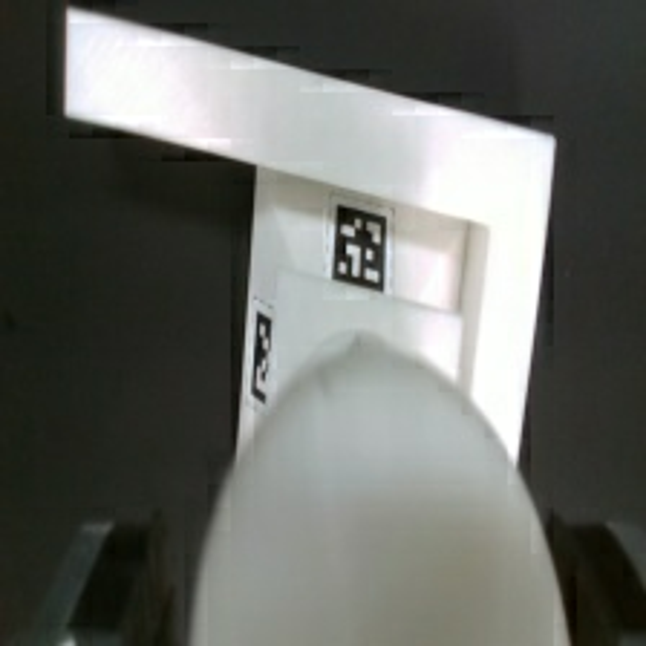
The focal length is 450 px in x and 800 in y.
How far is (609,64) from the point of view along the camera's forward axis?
188 millimetres

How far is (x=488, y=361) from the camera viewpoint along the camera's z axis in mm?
169

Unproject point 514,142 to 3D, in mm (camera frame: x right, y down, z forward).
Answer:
(66, -35, 162)

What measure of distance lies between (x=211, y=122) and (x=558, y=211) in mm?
142

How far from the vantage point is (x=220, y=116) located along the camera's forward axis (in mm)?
158

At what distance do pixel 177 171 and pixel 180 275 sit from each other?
2.4 centimetres

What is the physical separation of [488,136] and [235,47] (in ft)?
0.331

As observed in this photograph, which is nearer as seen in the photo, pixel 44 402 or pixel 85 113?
pixel 85 113

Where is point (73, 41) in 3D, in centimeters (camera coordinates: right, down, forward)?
(-8.6, -5.3, 15.5)

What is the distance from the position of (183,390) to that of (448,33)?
0.140 m

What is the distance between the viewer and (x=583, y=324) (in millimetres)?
198

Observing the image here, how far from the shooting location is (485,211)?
0.538 ft

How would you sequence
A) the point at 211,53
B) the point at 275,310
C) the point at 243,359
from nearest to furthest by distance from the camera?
the point at 275,310 < the point at 211,53 < the point at 243,359

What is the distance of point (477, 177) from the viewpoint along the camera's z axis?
0.534 ft

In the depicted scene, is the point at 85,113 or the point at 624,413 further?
the point at 624,413

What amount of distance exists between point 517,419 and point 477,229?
0.043 m

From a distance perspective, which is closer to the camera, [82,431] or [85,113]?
[85,113]

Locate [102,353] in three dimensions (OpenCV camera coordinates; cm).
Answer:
(-9.7, 0.9, 19.7)

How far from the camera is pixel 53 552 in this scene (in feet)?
0.673

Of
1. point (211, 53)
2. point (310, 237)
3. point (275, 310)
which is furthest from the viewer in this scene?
point (310, 237)

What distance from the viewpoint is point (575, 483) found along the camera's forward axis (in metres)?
0.205

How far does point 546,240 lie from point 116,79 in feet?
0.562

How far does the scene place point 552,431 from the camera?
0.202 m
